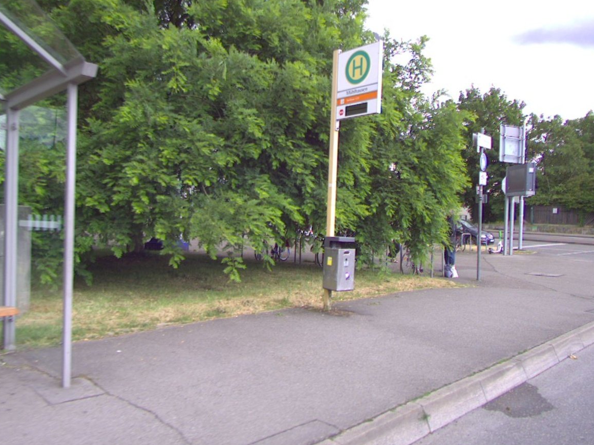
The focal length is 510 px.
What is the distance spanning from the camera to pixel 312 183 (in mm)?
8594

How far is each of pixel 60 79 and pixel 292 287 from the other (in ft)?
17.8

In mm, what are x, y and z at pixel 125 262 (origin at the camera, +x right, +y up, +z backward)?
(-4174, -936, -11999)

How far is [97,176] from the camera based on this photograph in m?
7.79

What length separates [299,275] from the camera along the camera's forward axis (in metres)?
10.6

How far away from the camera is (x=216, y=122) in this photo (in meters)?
7.72

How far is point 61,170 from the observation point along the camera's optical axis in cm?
711

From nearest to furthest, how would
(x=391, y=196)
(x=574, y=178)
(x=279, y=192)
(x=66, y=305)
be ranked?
1. (x=66, y=305)
2. (x=279, y=192)
3. (x=391, y=196)
4. (x=574, y=178)

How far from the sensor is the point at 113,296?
7.37m

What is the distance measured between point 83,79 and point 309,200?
5.44 meters

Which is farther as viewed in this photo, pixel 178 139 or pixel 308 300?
pixel 308 300

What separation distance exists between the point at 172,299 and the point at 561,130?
53018 millimetres

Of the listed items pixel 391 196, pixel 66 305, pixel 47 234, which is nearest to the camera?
pixel 66 305

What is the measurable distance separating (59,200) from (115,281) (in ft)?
7.00

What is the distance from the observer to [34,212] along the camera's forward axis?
7125 millimetres

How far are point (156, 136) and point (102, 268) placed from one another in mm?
4882

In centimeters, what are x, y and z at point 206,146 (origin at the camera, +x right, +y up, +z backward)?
(-135, 109, -743)

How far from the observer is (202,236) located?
6543 millimetres

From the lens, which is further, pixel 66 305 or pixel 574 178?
pixel 574 178

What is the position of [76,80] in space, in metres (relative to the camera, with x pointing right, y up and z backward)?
(-1.64, 1.02, -3.62)

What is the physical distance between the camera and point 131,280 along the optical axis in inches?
364

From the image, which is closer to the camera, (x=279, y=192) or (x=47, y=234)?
(x=47, y=234)

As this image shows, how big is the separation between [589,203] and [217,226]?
47.5m
